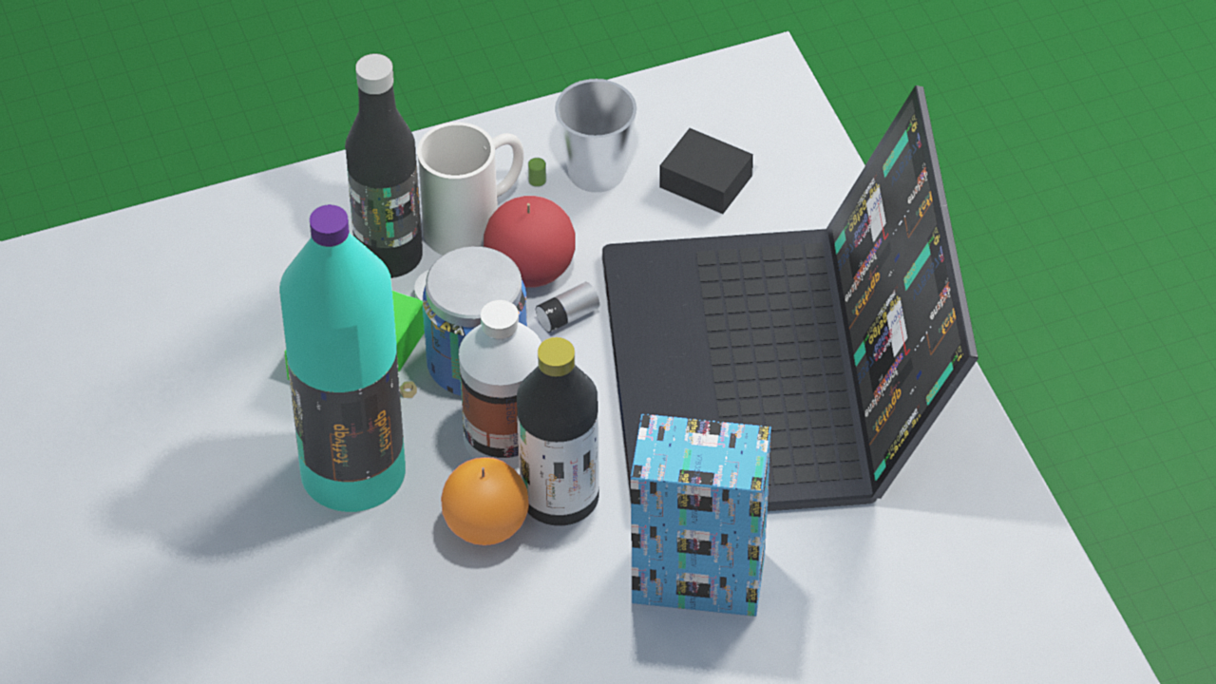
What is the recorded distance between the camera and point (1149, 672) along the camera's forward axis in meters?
2.862

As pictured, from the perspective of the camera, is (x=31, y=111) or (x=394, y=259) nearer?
(x=394, y=259)

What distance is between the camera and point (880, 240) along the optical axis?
304.3 cm

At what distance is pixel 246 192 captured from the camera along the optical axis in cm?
320.7

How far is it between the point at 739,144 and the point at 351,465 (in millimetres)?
533

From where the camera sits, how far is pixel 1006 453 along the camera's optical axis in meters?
3.008

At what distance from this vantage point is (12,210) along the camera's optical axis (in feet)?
14.392

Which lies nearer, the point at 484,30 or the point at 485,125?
the point at 485,125

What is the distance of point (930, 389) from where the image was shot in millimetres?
2894

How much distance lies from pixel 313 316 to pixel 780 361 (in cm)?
46.1

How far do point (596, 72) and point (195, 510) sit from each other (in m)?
1.663

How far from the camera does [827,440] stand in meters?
3.001

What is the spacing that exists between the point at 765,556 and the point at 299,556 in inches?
14.99

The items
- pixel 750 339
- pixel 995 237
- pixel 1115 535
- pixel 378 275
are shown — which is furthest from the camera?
pixel 995 237

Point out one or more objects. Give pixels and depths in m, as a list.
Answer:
- bottle [559, 436]: 2.872 m
- battery [567, 306]: 3.085 m

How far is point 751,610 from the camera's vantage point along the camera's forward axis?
2893 millimetres

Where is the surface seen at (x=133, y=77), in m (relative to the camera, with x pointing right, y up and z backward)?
(-0.598, 0.334, -4.533)

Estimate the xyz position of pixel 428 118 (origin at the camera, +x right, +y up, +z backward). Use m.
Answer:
(-0.223, 0.279, -4.483)
